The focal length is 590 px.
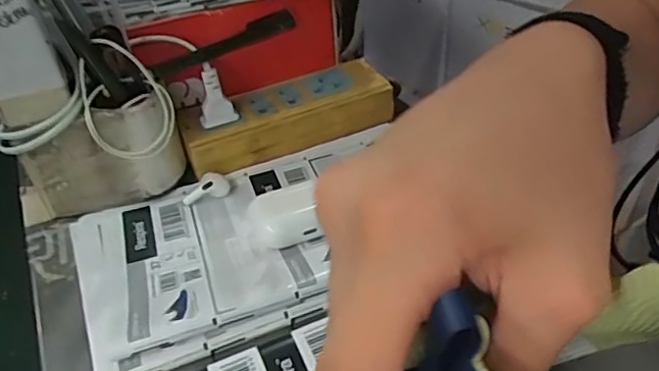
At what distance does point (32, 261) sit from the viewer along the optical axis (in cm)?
37.0

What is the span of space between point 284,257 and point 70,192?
0.507 ft

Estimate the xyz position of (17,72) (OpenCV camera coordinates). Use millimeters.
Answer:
(-175, -63, 332)

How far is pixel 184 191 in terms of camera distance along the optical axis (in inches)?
15.88

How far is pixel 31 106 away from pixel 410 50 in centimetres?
58.1

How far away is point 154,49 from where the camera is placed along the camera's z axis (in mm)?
396

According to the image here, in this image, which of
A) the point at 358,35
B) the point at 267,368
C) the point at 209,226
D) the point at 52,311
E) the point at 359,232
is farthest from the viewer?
the point at 358,35

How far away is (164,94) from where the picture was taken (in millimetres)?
365

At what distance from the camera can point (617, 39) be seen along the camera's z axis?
229 millimetres

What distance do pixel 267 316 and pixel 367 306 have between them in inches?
6.99

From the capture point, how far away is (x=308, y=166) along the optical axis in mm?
421

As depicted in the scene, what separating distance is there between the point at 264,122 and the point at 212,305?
0.151 m

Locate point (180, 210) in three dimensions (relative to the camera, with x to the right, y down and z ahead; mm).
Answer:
(-99, 16, 390)

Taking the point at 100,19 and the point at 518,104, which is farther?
the point at 100,19

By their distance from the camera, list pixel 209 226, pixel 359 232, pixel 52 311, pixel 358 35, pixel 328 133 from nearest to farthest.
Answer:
pixel 359 232 → pixel 52 311 → pixel 209 226 → pixel 328 133 → pixel 358 35

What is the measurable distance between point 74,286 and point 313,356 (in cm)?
15.5

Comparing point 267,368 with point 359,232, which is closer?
point 359,232

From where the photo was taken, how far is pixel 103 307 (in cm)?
32.1

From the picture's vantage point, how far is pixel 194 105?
43.9 cm

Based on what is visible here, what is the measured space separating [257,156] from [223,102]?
0.143 ft

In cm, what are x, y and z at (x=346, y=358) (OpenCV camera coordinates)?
(0.4, 4.1, 13.9)

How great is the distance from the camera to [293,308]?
1.014 ft

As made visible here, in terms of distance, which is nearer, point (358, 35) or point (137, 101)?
point (137, 101)
